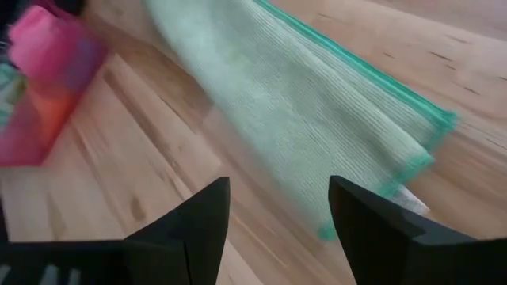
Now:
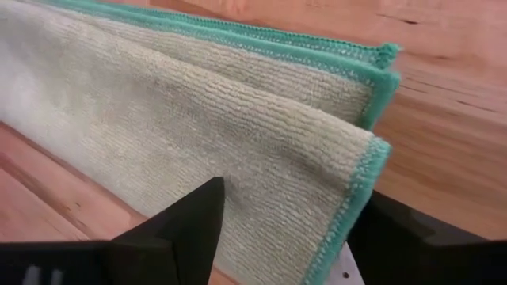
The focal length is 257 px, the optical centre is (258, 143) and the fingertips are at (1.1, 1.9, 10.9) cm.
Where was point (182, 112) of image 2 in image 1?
[316, 94]
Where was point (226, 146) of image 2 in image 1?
[335, 124]
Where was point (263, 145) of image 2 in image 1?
[360, 130]
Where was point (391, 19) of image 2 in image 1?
[459, 86]
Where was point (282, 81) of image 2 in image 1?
[384, 105]
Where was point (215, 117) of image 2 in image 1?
[337, 105]
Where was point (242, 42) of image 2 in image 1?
[366, 73]
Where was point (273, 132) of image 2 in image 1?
[370, 126]
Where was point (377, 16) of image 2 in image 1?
[450, 82]
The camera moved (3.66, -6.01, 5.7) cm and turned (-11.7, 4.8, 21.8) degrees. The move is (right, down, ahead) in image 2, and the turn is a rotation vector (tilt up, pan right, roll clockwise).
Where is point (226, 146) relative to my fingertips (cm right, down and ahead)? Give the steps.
In image 1: (335, 124)
Lens distortion: small
Corrected for the turn = (335, 124) rotated by (11.7, -4.8, -21.8) degrees = (293, 47)
Parallax in y = 47 - 146 = -99 px
Pixels from centre = 47 - 143 = -96 px
Depth = (focal length × move down - pixels from centre × move ahead) / parallax = (257 × (-6.01) - (-96) × 5.7) / (-99) = (-1544.57 - (-547.2)) / (-99) = -997.37 / (-99) = 10.1 cm
Right of the camera = (x - centre x) × depth / focal length = (226 - 258) × 10.1 / 257 = -1.3 cm
Down from the camera = (y - centre y) × depth / focal length = (146 - 143) × 10.1 / 257 = 0.1 cm
Offset = (right, down, depth) - fingertips = (-1.3, 0.1, 10.1) - (1.1, 1.9, 10.9) = (-2.4, -1.8, -0.8) cm
Between the fingers? no
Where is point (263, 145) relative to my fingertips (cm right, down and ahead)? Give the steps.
In image 1: (360, 130)
Lens distortion: small
Corrected for the turn = (360, 130) rotated by (11.7, -4.8, -21.8) degrees = (318, 44)
Parallax in y = 44 - 145 = -101 px
Pixels from centre = 44 - 143 = -99 px
Depth = (focal length × move down - pixels from centre × move ahead) / parallax = (257 × (-6.01) - (-99) × 5.7) / (-101) = (-1544.57 - (-564.3)) / (-101) = -980.27 / (-101) = 9.7 cm
Right of the camera = (x - centre x) × depth / focal length = (263 - 258) × 9.7 / 257 = 0.2 cm
Down from the camera = (y - centre y) × depth / focal length = (145 - 143) × 9.7 / 257 = 0.1 cm
Offset = (right, down, depth) - fingertips = (0.2, 0.1, 9.7) - (1.1, 1.9, 10.9) = (-0.9, -1.8, -1.2) cm
Between the fingers? no
